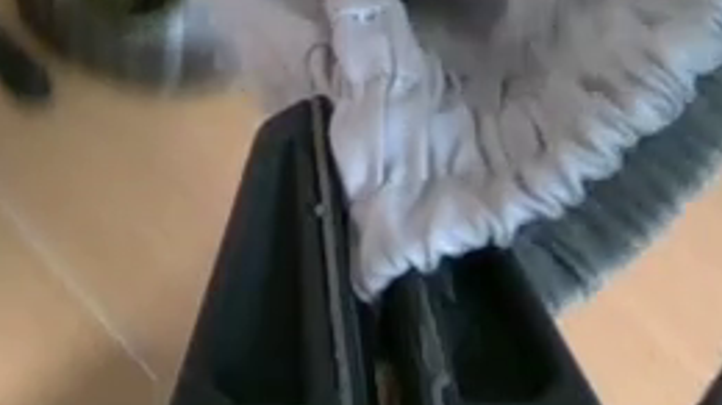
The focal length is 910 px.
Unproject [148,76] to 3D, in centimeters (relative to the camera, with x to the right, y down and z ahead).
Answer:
(-22.2, -13.2, 92.4)

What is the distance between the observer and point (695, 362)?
957mm

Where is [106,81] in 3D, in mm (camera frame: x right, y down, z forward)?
(-272, -129, 942)

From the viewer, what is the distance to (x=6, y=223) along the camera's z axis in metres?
0.840

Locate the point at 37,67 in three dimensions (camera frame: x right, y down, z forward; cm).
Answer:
(-33.7, -14.1, 91.1)

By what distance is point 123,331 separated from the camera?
2.710 ft

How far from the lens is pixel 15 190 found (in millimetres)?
858

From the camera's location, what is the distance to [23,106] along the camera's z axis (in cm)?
90.0

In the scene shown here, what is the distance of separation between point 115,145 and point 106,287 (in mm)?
156

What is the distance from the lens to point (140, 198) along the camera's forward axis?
2.927ft

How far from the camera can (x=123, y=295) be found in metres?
0.842

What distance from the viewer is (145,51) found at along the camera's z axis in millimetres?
877

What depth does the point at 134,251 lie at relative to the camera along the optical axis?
866 millimetres
